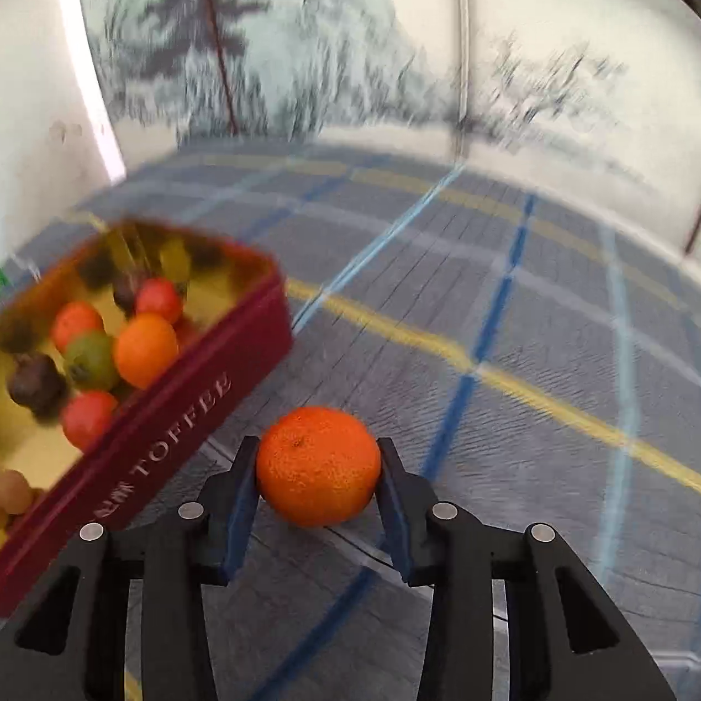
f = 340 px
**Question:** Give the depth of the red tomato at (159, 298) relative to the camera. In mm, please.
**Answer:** It's 187 mm away.

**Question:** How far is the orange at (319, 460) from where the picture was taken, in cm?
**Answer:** The orange at (319, 460) sits about 9.5 cm away.

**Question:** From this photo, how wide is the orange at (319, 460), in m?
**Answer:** 0.038 m, roughly.

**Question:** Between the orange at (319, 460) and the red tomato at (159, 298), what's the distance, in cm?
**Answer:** They're about 14.8 cm apart.

